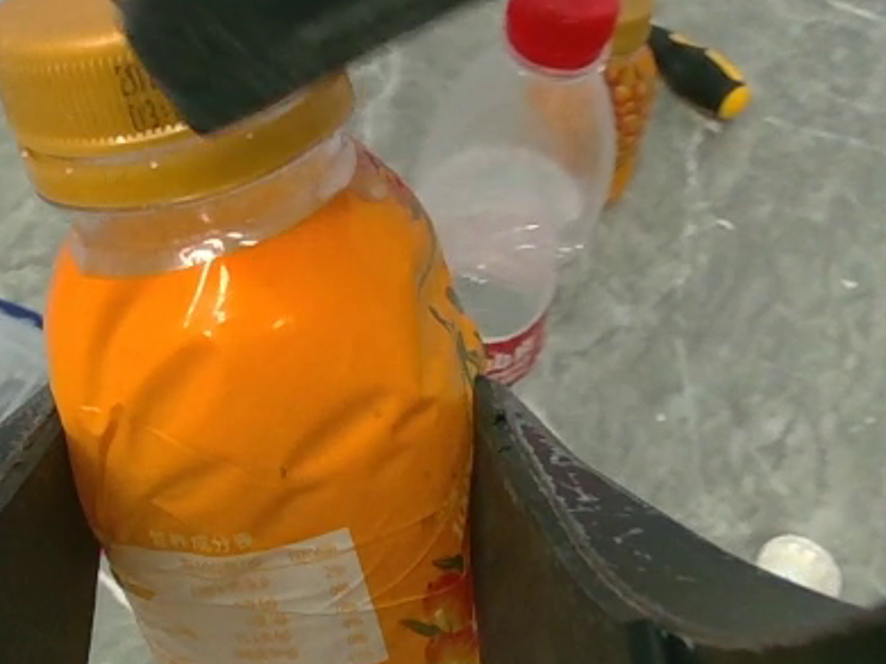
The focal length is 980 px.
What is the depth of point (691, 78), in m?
0.56
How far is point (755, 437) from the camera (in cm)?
44.4
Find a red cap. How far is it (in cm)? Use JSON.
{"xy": [559, 14], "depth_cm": 27.4}
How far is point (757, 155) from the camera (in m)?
0.55
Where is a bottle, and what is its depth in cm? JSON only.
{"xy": [266, 355], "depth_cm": 10.7}
